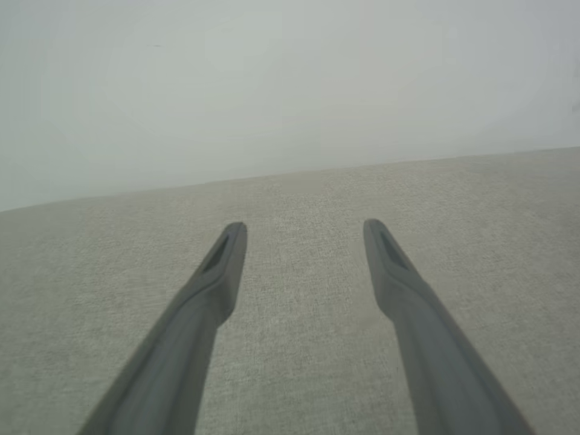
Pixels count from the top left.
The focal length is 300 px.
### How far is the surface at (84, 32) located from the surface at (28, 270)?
Going straight from the surface at (84, 32) to the surface at (28, 270) covers 37.9 cm.

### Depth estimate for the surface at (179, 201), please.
The surface at (179, 201) appears at a camera distance of 36.4 cm.

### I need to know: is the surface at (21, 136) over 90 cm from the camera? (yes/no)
No.

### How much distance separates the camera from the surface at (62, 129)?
The picture puts the surface at (62, 129) at a depth of 53.6 cm.

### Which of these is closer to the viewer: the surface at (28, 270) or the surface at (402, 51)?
From the camera's viewpoint, the closer of the surface at (28, 270) and the surface at (402, 51) is the surface at (28, 270).

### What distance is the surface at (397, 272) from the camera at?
The surface at (397, 272) sits 7.8 cm from the camera.

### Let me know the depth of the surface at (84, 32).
In camera coordinates, the surface at (84, 32) has a depth of 45.5 cm.

